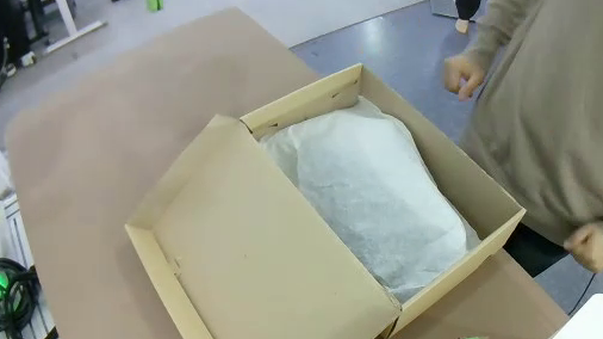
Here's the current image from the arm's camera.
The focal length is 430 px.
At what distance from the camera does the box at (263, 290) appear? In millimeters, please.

about 488 millimeters

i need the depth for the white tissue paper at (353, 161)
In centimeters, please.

about 56.2 centimeters

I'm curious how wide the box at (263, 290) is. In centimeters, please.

about 42.1 centimeters

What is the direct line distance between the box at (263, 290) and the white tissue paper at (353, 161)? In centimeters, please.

about 20.3 centimeters

